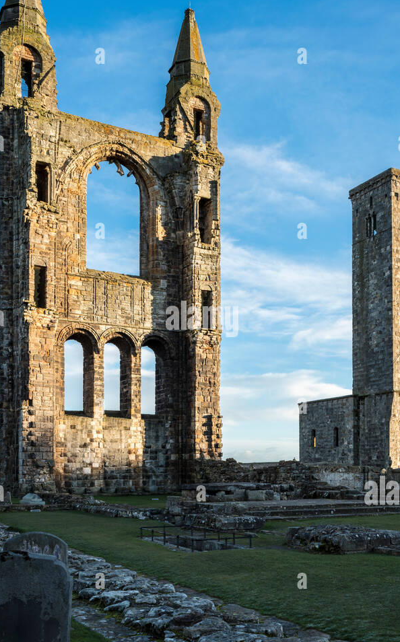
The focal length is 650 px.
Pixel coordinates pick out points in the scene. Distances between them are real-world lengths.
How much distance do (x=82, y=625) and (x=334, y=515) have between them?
37.8 ft

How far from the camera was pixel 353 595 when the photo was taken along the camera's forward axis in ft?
23.0

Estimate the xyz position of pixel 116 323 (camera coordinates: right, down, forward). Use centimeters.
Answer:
(-340, 10, 2652)

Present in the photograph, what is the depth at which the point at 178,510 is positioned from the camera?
16.2m

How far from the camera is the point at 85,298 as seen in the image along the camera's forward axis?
85.7 feet

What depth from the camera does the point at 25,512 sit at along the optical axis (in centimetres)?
1829

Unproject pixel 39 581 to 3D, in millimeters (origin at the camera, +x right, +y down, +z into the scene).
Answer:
(-949, 1540, 3792)

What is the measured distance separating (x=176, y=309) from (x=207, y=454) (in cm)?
638

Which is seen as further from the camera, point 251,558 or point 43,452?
point 43,452

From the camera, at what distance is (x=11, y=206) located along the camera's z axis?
25247 mm

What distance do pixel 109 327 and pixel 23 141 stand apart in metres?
7.73

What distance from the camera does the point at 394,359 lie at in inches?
1482

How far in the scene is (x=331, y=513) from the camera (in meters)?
16.6

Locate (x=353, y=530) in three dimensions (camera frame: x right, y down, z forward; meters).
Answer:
(2.64, 3.60, 11.03)

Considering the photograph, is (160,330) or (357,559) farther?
(160,330)

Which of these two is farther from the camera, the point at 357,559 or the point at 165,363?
the point at 165,363

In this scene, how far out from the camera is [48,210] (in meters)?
24.4

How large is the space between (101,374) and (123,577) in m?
18.3

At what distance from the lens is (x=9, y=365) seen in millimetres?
24158

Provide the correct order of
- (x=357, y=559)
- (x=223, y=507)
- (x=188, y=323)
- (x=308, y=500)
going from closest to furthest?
(x=357, y=559) → (x=223, y=507) → (x=308, y=500) → (x=188, y=323)

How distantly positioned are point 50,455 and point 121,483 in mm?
4020

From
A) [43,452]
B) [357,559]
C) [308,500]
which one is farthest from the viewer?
[43,452]

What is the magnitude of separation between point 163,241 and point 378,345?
16.7 m
